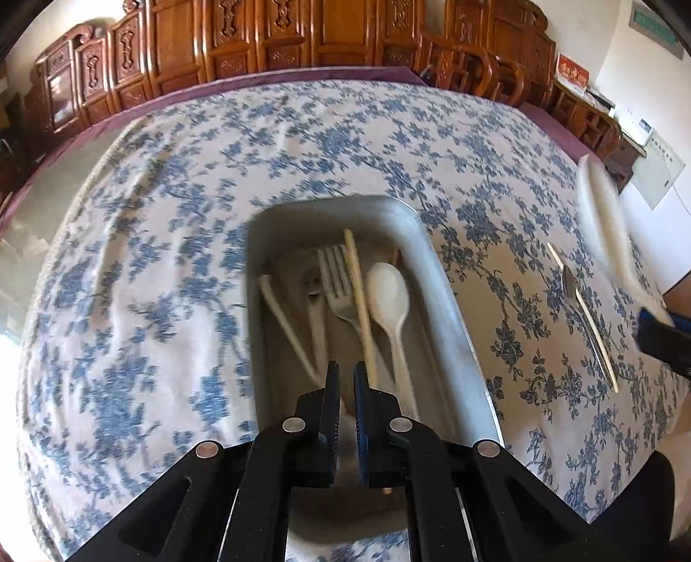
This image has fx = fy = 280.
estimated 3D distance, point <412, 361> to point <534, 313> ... 137 millimeters
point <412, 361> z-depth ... 192 millimeters
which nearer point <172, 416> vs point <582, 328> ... point <172, 416>
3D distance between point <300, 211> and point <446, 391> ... 168 millimeters
